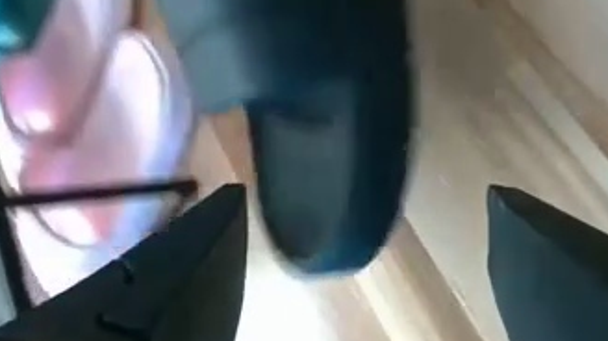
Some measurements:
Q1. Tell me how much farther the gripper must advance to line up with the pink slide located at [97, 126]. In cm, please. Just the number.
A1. 30.1

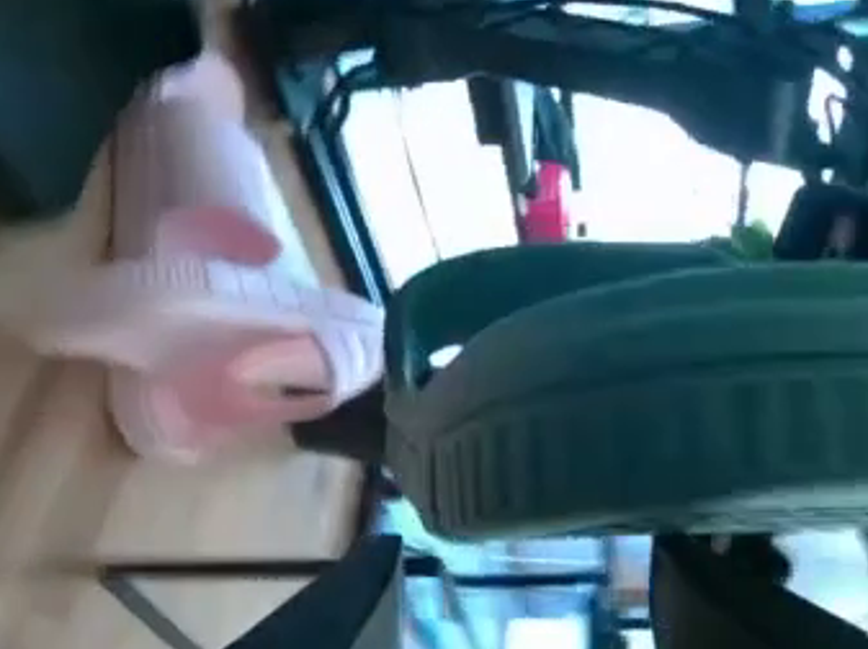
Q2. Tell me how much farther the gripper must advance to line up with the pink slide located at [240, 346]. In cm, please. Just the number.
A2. 32.1

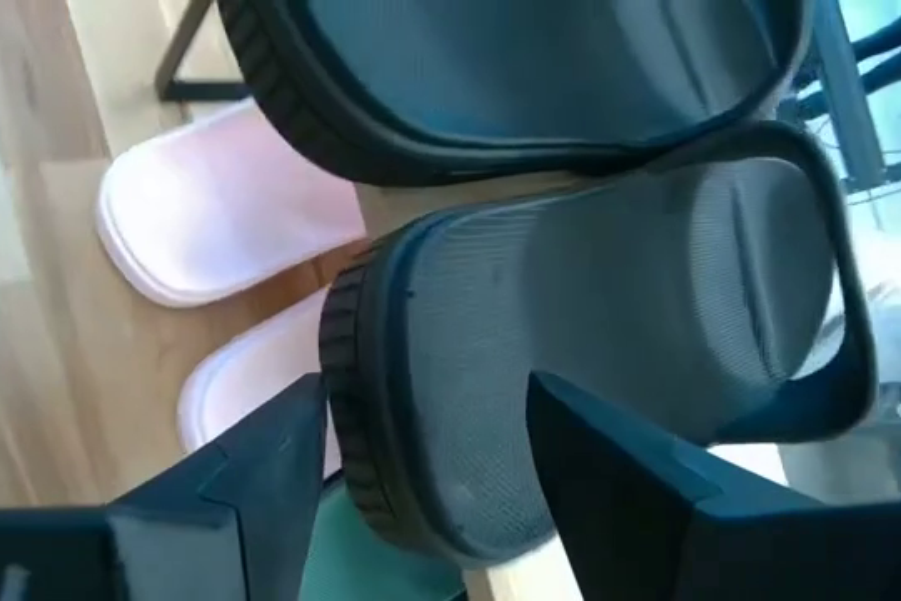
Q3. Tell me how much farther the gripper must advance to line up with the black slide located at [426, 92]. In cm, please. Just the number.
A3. 3.9

